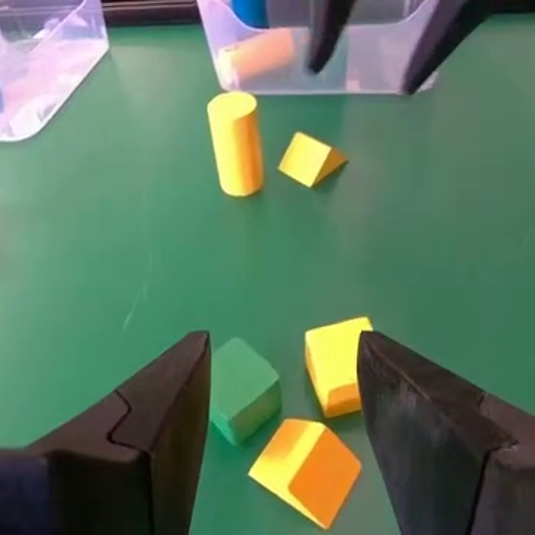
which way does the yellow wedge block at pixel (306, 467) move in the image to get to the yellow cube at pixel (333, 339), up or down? Up.
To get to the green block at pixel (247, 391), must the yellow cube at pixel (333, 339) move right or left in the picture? Left.
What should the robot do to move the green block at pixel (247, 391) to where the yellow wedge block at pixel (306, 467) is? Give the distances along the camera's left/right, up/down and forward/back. Right 2.3cm / down 2.7cm / back 1.1cm.
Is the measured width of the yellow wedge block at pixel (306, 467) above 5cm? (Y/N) N.
